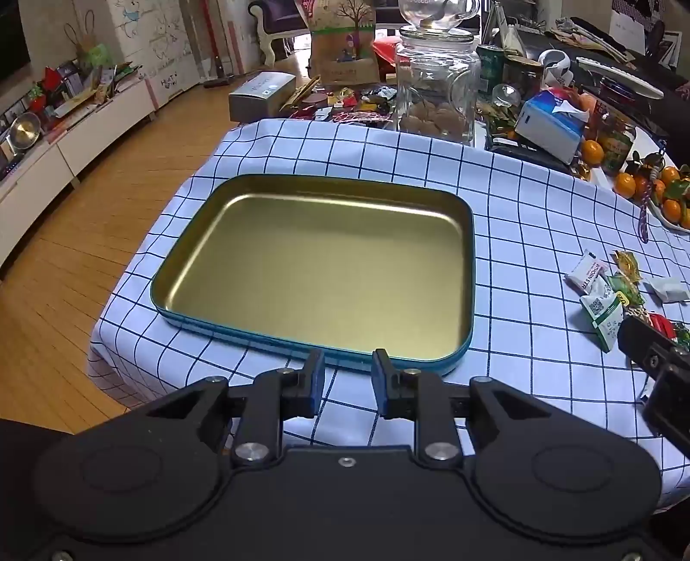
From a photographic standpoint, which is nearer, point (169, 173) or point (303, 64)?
point (169, 173)

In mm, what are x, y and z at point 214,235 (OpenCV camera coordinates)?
(-168, -57, 376)

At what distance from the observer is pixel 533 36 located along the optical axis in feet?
3.692

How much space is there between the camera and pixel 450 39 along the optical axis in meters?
0.321

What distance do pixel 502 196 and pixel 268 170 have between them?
0.988 ft

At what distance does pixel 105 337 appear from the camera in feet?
0.938

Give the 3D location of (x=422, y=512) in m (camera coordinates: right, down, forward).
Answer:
(0.013, 0.040, 0.044)

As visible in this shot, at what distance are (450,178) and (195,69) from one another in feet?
8.383

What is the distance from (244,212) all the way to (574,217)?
438 mm

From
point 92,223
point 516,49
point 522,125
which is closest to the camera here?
point 522,125

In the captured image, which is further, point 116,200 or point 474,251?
point 116,200

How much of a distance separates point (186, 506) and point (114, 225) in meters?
1.260

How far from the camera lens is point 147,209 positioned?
0.982 meters

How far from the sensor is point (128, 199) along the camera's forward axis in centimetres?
105.0

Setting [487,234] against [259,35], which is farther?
[259,35]

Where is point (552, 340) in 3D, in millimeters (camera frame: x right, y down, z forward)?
(197, 57, 263)

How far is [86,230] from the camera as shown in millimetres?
964

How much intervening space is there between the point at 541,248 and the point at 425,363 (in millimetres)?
229

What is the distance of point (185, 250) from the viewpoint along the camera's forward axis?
0.338m

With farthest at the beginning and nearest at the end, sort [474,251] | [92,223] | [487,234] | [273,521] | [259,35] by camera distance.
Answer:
[259,35] → [92,223] → [487,234] → [474,251] → [273,521]

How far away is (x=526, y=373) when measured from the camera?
0.248 m

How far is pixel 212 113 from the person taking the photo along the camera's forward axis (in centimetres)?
150.3

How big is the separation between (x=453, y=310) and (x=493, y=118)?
370mm
